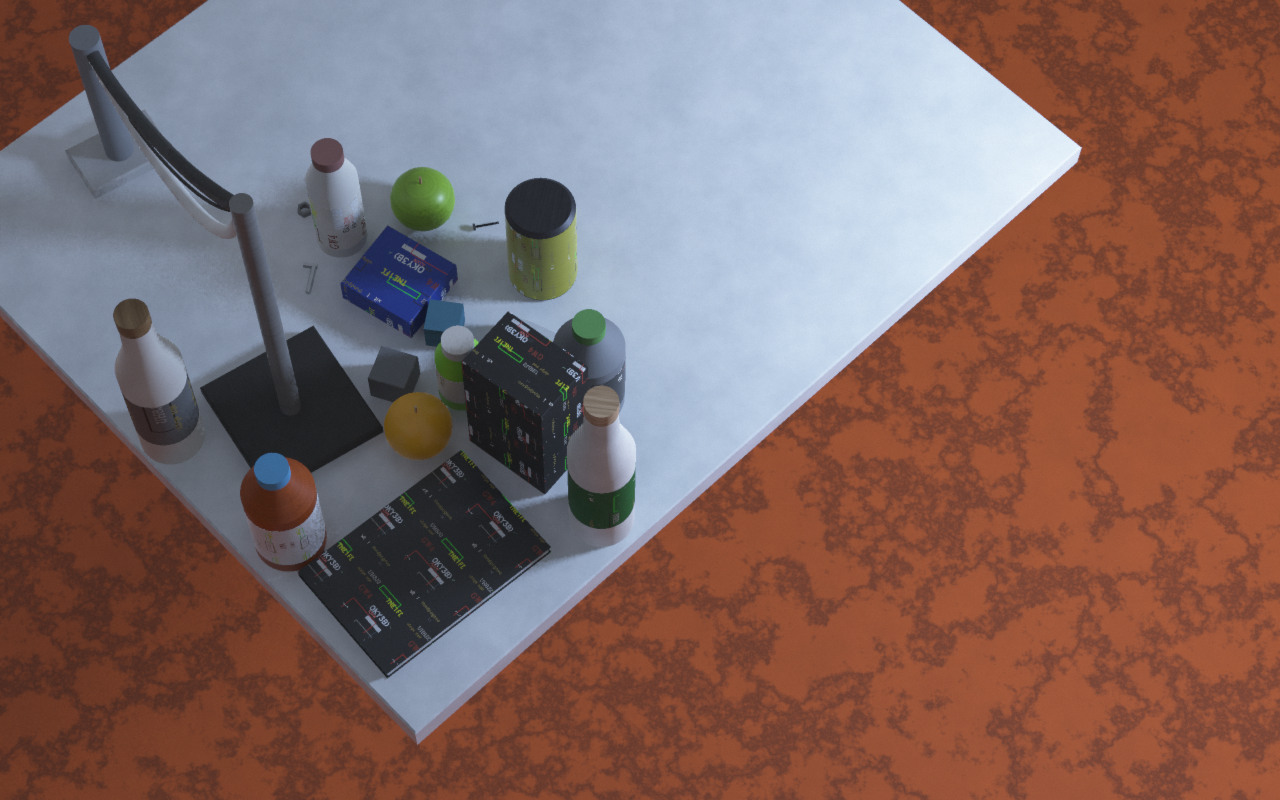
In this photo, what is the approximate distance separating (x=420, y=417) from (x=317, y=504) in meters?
0.13

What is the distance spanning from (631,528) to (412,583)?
205mm

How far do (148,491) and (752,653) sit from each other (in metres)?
0.77

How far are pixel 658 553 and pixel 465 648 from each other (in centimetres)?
85.5

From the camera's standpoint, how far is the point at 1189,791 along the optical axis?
9.617ft

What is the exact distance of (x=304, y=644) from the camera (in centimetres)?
300.2

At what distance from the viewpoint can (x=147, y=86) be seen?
249.8 cm

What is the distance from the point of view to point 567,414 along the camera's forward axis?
2213 millimetres

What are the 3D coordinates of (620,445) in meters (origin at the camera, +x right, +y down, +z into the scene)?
(-0.017, 0.039, 2.133)

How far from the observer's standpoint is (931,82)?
2.51m

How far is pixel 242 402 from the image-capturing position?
2.32m

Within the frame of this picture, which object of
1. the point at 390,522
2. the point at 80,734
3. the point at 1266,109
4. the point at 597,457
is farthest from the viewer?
the point at 1266,109

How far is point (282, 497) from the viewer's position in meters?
2.16

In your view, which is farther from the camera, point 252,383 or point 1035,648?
point 1035,648

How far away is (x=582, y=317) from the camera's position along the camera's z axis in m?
2.22

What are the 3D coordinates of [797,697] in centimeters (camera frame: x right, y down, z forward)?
(18.8, 35.5, 297.9)

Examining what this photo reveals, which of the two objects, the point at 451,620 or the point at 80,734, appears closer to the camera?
the point at 451,620
